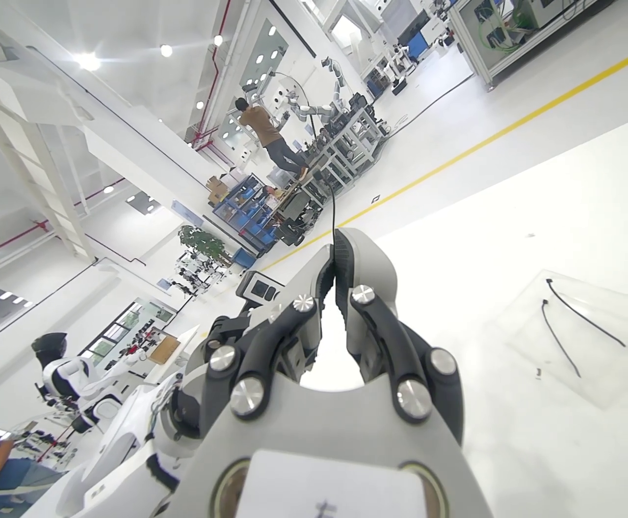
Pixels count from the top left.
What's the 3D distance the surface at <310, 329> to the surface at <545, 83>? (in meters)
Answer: 2.78
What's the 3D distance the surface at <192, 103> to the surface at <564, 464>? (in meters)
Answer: 7.33
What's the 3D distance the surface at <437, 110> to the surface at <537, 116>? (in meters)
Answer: 2.15
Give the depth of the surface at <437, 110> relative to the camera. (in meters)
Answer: 3.40
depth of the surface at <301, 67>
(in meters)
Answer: 5.28
